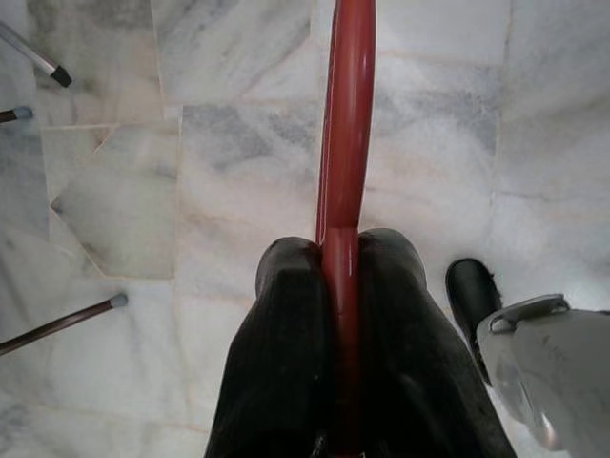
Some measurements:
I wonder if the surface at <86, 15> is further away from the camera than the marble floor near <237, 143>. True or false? true
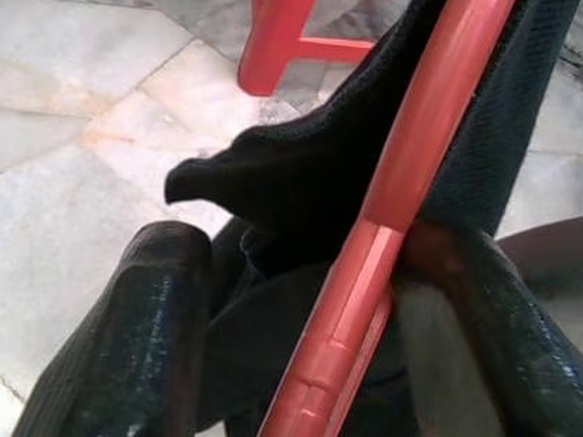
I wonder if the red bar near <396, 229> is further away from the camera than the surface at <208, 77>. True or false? false
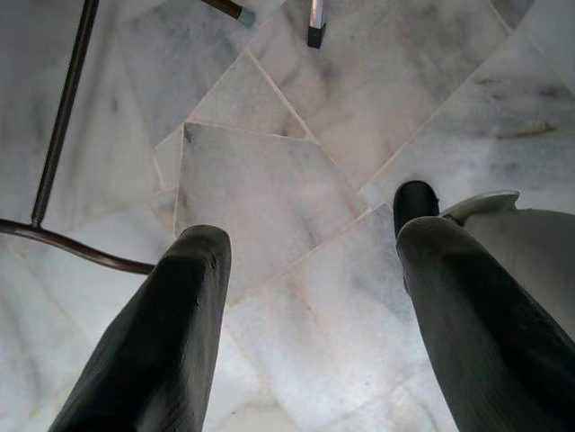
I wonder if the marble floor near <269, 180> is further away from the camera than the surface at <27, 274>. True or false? false
